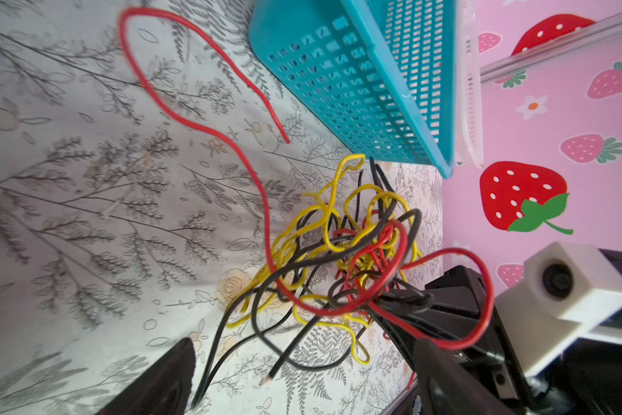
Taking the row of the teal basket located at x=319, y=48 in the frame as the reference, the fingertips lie below it.
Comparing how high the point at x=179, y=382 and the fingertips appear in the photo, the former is lower.
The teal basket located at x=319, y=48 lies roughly 170 mm from the fingertips.
